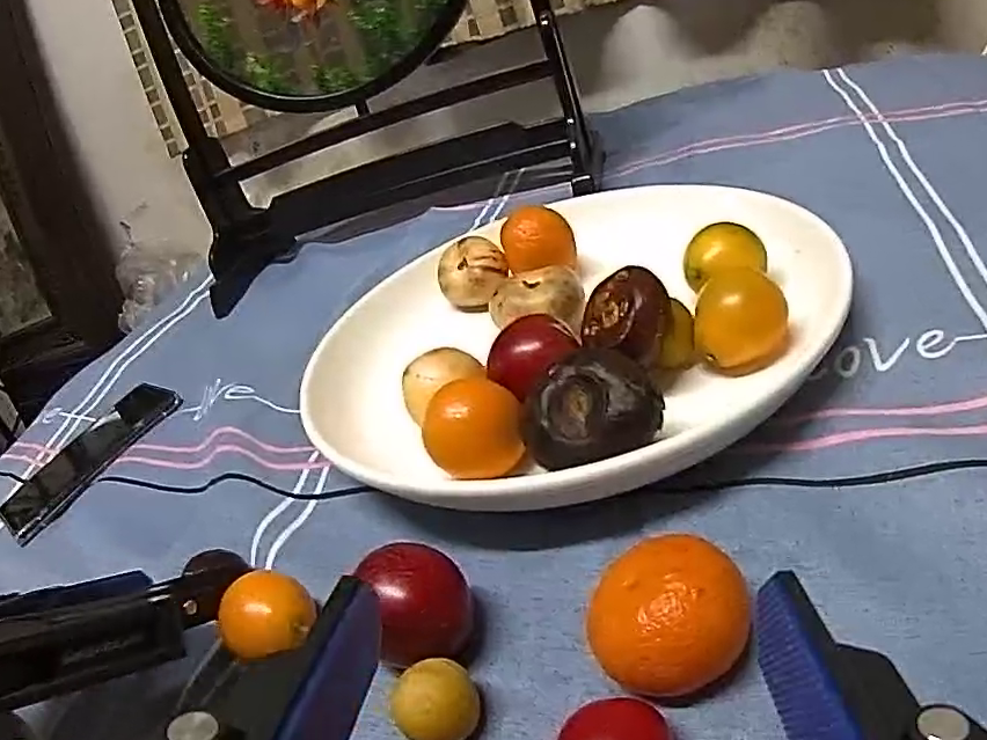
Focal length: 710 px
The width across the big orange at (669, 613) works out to 0.043 meters.
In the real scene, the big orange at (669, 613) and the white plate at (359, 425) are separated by 0.196 meters, point to point.
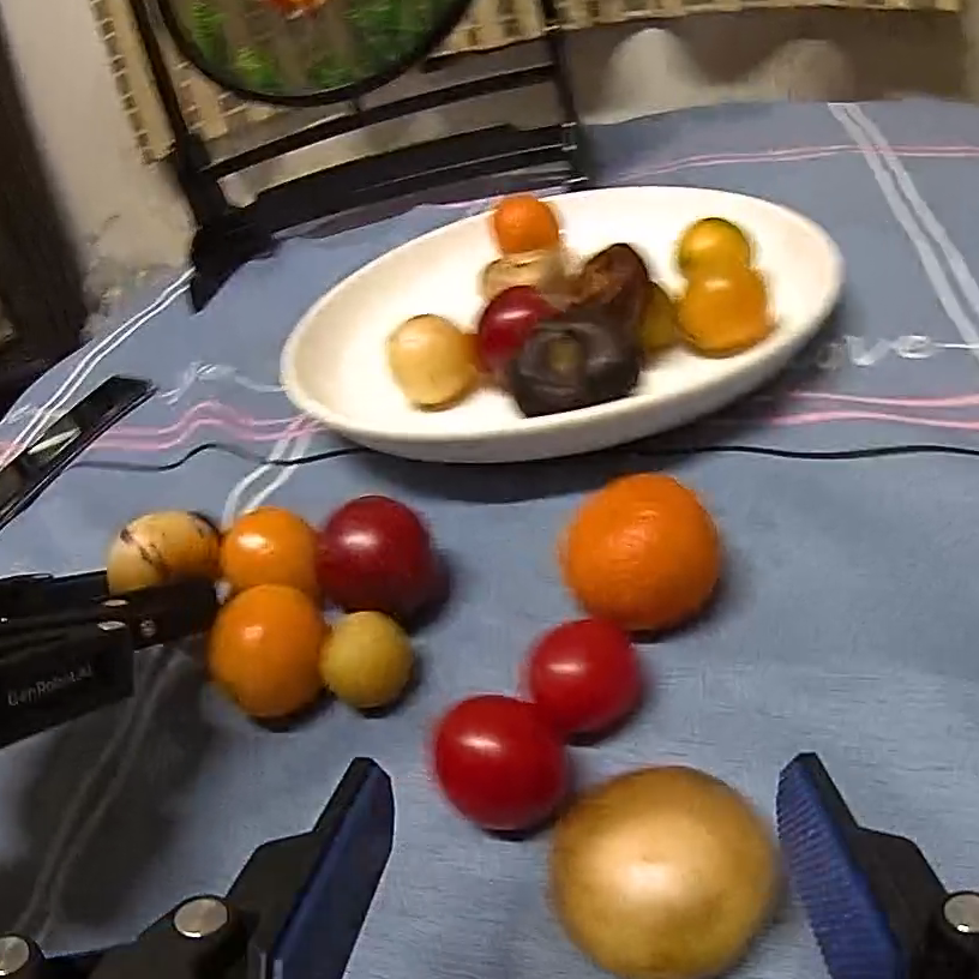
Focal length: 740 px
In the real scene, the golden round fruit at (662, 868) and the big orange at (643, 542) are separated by 0.087 meters, point to point.
